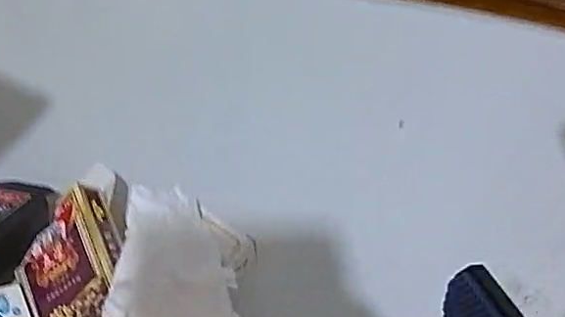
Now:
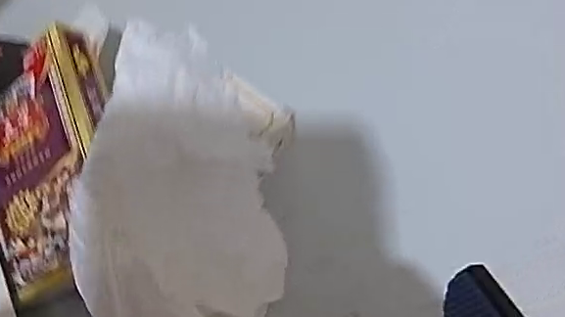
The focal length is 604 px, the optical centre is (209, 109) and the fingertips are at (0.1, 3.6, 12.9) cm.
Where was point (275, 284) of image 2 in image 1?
out of view
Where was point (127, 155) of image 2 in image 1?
[138, 280]
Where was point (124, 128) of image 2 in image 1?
[135, 259]
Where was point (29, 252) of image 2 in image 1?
out of view
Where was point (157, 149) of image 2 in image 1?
[158, 273]
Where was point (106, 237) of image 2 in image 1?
out of view
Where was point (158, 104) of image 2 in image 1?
[157, 243]
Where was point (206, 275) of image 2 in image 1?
out of view
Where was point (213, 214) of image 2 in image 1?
out of view
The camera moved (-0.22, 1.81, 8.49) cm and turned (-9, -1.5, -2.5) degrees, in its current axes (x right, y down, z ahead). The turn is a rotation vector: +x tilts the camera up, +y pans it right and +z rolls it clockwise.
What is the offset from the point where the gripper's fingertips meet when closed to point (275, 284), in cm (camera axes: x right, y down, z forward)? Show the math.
Same point in image 1: out of view, so can't triangulate
Depth ~ 19.2 cm
Right of the camera ~ 2.2 cm
Down from the camera ~ 5.7 cm
Offset = (right, down, depth) - fingertips = (2.2, 5.7, 19.2) - (0.1, 3.6, 12.9) = (2.1, 2.1, 6.3) cm
Between the fingers? no
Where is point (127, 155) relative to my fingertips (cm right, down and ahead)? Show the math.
Same point in image 1: (138, 280)
Lens distortion: too large to triangulate
Depth ~ 16.4 cm
Right of the camera = (x - centre x) * depth / focal length = (127 - 209) * 16.4 / 604 = -2.2 cm
Down from the camera = (y - centre y) * depth / focal length = (155 - 109) * 16.4 / 604 = 1.2 cm
Offset = (right, down, depth) - fingertips = (-2.2, 1.2, 16.4) - (0.1, 3.6, 12.9) = (-2.3, -2.4, 3.5) cm
Between the fingers? no
